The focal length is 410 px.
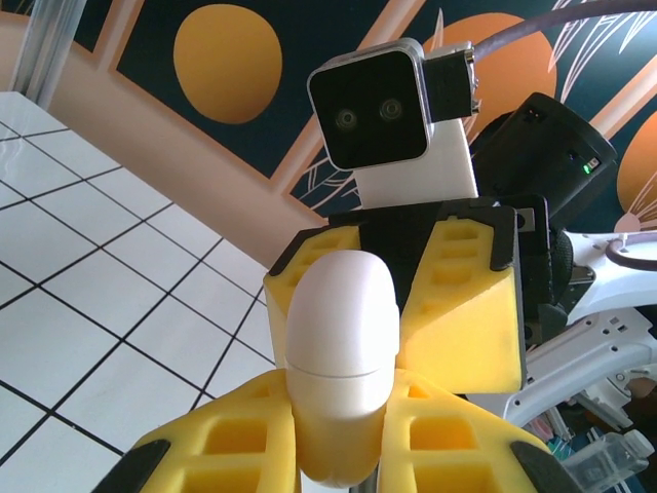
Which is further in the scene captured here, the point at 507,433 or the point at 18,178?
the point at 18,178

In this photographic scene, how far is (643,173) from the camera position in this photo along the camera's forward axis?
25.21 inches

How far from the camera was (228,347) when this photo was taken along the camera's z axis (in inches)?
19.91

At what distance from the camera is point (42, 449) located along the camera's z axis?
0.309m

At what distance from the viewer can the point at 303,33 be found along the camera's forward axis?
2.013 feet

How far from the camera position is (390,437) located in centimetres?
6.5

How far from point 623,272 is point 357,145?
0.826 feet

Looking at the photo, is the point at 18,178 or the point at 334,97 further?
the point at 18,178

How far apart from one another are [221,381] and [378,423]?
16.67 inches

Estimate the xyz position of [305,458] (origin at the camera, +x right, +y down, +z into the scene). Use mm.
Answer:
(-4, 40, 77)

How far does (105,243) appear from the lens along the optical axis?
20.08 inches

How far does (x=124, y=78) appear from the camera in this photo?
66.7 centimetres

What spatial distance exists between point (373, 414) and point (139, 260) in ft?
1.695

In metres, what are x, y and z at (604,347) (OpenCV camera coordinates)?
(0.277, 0.099, 0.401)

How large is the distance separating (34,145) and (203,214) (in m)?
0.270

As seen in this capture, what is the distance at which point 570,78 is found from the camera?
1.964 ft

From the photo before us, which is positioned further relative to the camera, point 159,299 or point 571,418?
point 571,418
